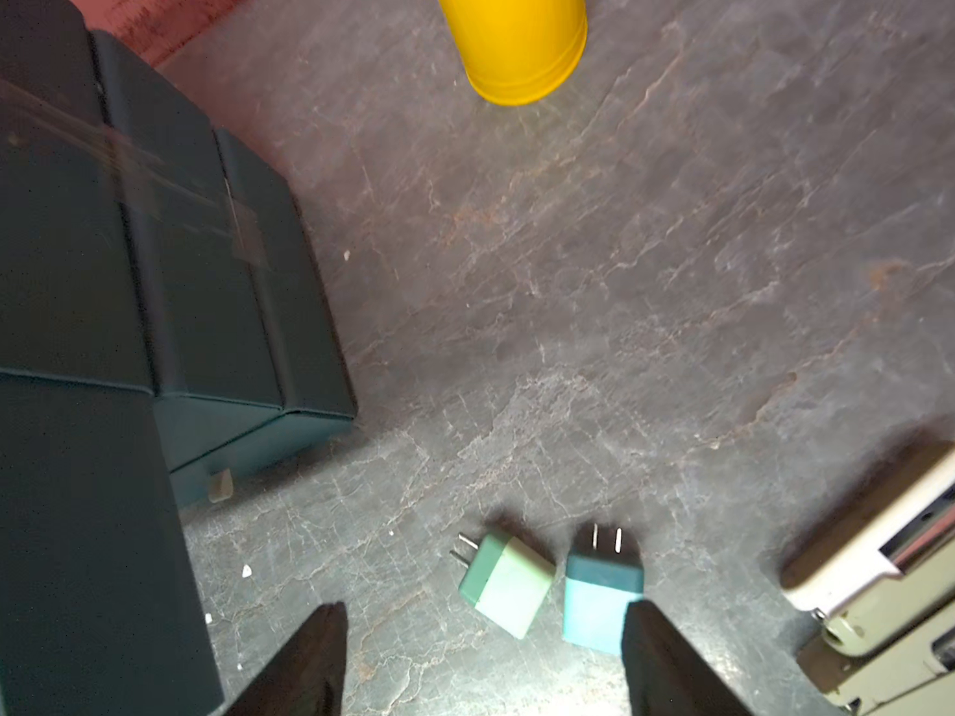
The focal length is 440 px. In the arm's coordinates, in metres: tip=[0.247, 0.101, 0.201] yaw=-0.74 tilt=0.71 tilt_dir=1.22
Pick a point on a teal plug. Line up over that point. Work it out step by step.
Teal plug: pixel (604, 576)
Where the gripper would land: (574, 526)
Error right in the image: about 0.018 m
Error up in the image: about -0.021 m
Image right, in the arm's axes = (cos(yaw), sin(yaw)) = (cos(-0.74), sin(-0.74)) = (0.738, -0.674)
Image up, in the arm's axes = (-sin(yaw), cos(yaw)) = (0.674, 0.738)
Move = error right * image right + error up * image up = 0.018 * (0.738, -0.674) + (-0.021) * (0.674, 0.738) = (-0.001, -0.028) m
Target = tip + move = (0.247, 0.101) + (-0.001, -0.028) = (0.246, 0.073) m
Distance to move = sqrt((-0.001)^2 + (-0.028)^2) = 0.028 m
Already lined up (within 0.02 m)? 0.028 >= 0.02, so no
